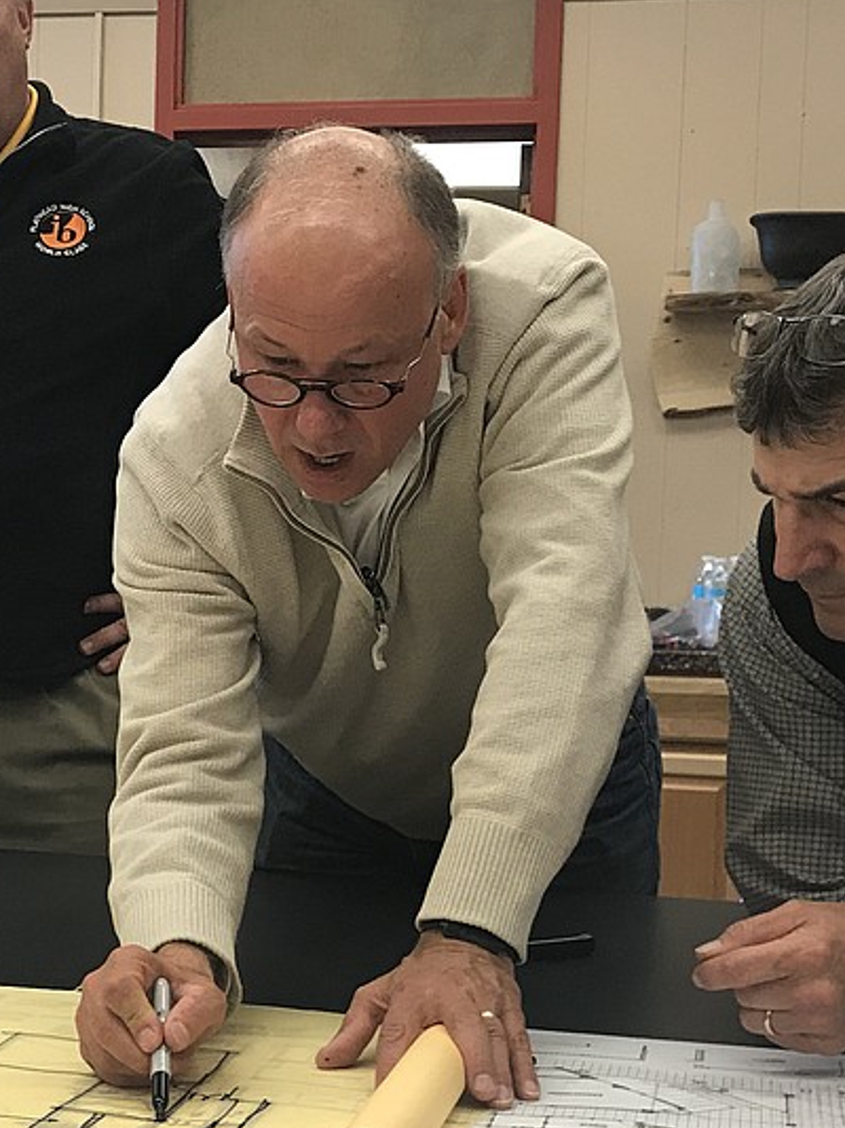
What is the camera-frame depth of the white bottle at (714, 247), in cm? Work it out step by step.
Edges: (718, 202), (715, 293)
True size across the line of sight ≈ 19.2 cm
Apparent size = √((718 - 715)² + (293 - 202)²) = 91 px
Focal length ≈ 1950 px
Distance = focal length × true size / apparent size = 1950 × 19.2 / 91 = 411.4 cm
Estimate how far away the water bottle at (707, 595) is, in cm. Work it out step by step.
Edges: (718, 555), (701, 645)
True size across the line of sight ≈ 19.5 cm
Apparent size = √((718 - 701)² + (645 - 555)²) = 92 px
Distance = focal length × true size / apparent size = 1950 × 19.5 / 92 = 413.3 cm
